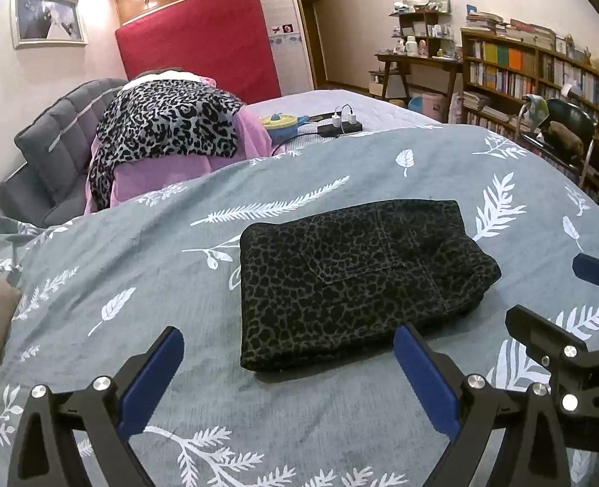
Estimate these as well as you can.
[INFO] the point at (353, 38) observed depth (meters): 3.413
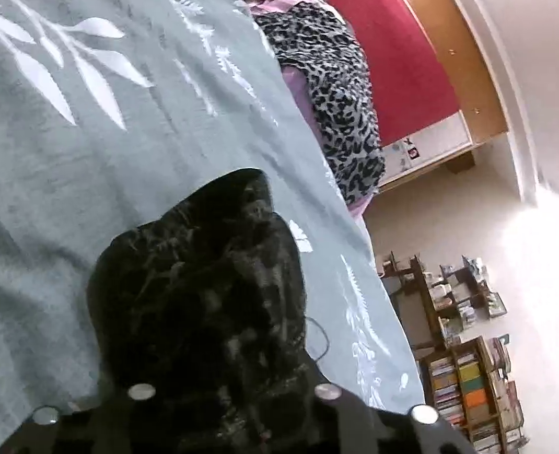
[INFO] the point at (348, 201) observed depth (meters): 1.061
